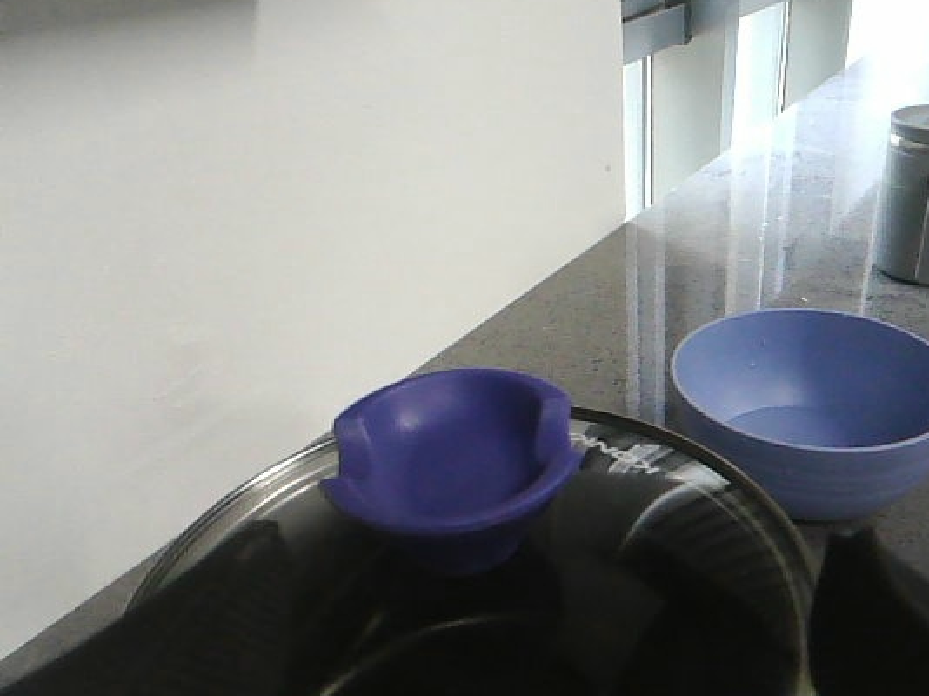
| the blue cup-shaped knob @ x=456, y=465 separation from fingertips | 9 centimetres |
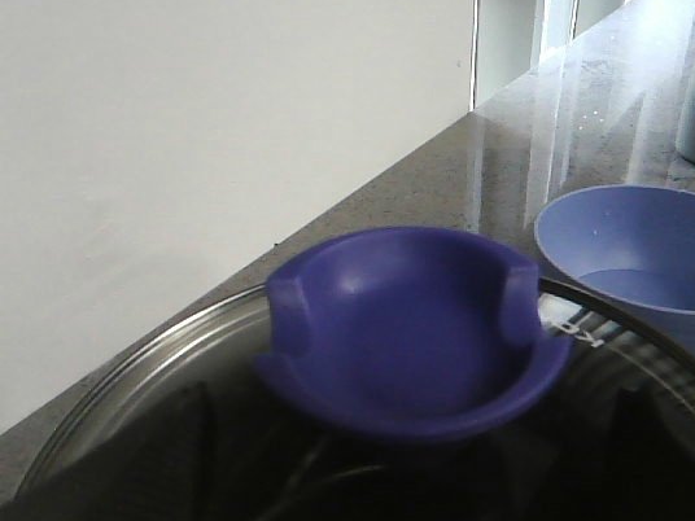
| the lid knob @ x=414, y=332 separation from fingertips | 2 centimetres |
